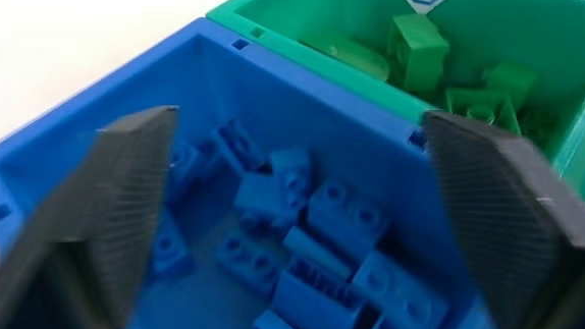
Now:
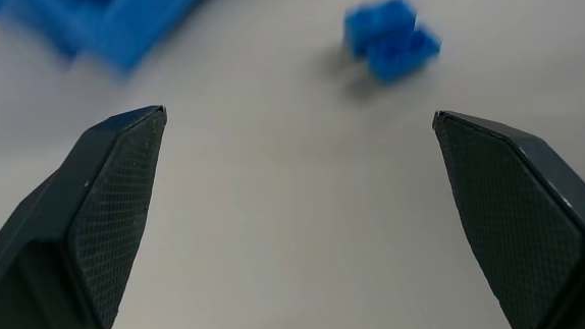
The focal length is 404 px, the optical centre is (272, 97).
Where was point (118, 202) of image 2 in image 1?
on the gripper
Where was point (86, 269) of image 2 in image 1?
on the gripper
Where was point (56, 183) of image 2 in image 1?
on the gripper
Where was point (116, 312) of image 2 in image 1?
on the gripper
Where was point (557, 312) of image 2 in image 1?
on the gripper
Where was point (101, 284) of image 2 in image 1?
on the gripper
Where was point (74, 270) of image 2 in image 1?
on the gripper
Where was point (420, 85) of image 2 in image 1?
out of view
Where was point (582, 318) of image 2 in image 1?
on the gripper
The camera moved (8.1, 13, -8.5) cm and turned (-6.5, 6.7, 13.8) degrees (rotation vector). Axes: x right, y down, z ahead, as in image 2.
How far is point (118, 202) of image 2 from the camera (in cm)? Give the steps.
In image 1: it moves with the camera, so can't triangulate
Estimated depth: about 7.2 cm
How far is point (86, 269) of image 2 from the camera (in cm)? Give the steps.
In image 1: it moves with the camera, so can't triangulate
Estimated depth: about 6.1 cm
